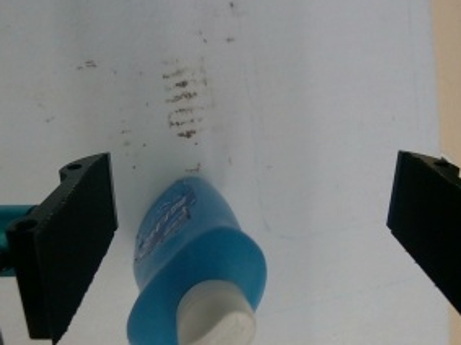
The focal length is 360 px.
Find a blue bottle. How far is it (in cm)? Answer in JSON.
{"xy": [199, 261], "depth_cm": 16.6}
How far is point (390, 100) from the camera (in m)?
0.362
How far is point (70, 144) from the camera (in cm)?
30.8
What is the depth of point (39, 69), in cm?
29.8
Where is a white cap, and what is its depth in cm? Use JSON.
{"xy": [215, 321], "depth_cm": 13.4}
